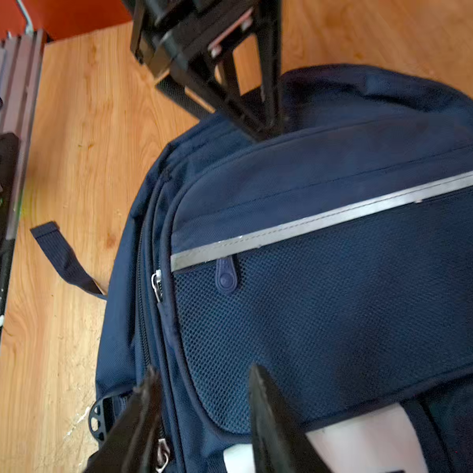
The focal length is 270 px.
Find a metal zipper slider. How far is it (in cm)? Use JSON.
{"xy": [157, 273], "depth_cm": 18.8}
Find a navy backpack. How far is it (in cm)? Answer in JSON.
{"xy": [368, 253], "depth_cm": 17.5}
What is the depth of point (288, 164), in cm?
19.0
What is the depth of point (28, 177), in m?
0.339
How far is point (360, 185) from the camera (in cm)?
18.5
